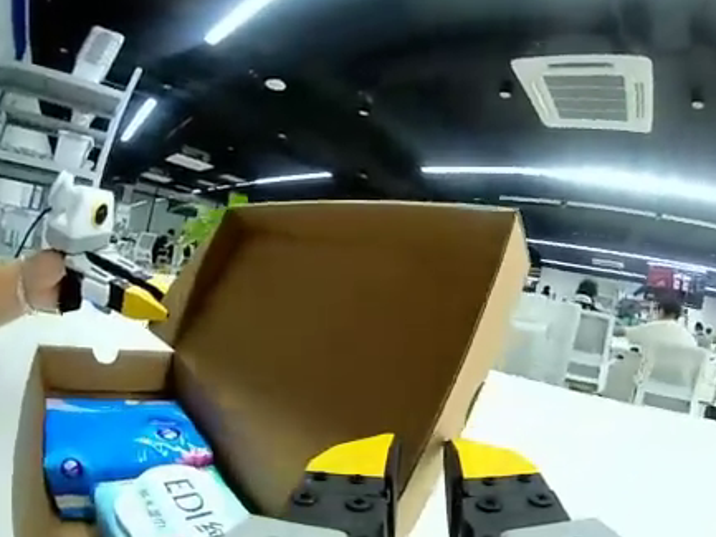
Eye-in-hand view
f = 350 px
- more distant of point [604, 445] / point [528, 25]: Point [528, 25]
- more distant of point [597, 499] / point [657, 342]: Point [657, 342]
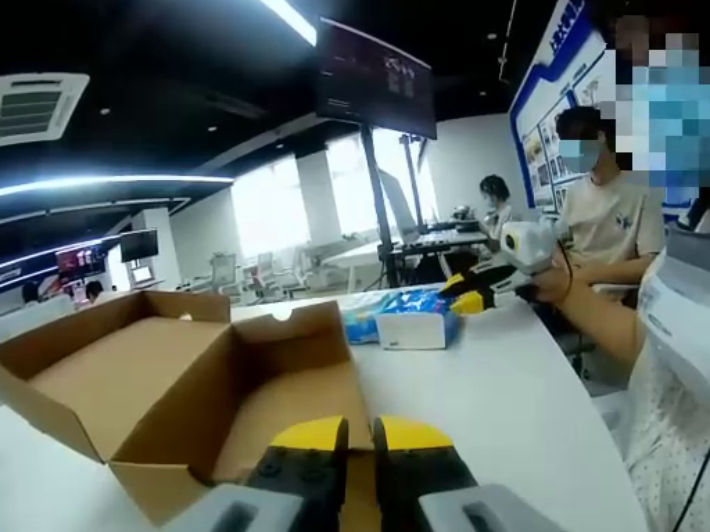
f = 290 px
- more distant of point [243, 119] / point [189, 355]: Point [243, 119]
- more distant of point [198, 342] / point [602, 334]: Point [602, 334]
